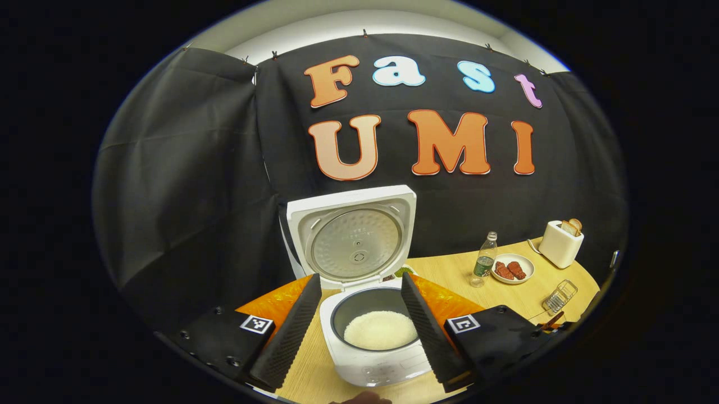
camera to the surface at <464, 171> distance pls
(Unit: cm) A rough figure will do. Don't use digits.
=> sixty-four centimetres
How far is the surface at <419, 293> from where the picture was taken? (Unit: cm) A rough figure will do. Don't use digits.
=> eleven centimetres
Ranking the surface at <431, 244> and the surface at <479, 163> by distance from the camera, which comes out farther?
=> the surface at <431, 244>
Say whether the surface at <224, 235> sits closer to the lens than the surface at <239, 133> does. (yes/no)
=> yes
Measure the surface at <479, 163> to the surface at <224, 235>, straight line. (Unit: cm) A rough figure will do. Don't use digits.
=> one hundred nine centimetres
I want to know how far the surface at <413, 157> is from the camera. (Unit: cm) A rough figure will do. Don't use digits.
=> sixty-seven centimetres
Estimate, in the real 3D scene, the distance from the surface at <419, 293> to the surface at <431, 244>. (Unit: cm) A rough figure will do. Don't use digits.
=> seventy-two centimetres
